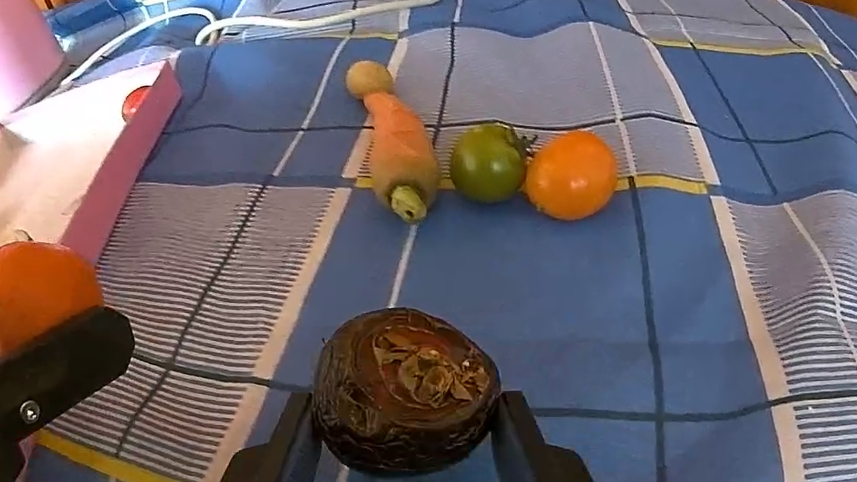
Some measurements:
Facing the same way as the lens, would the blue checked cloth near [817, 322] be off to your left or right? right
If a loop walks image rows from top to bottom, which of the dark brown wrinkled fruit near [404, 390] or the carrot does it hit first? the carrot
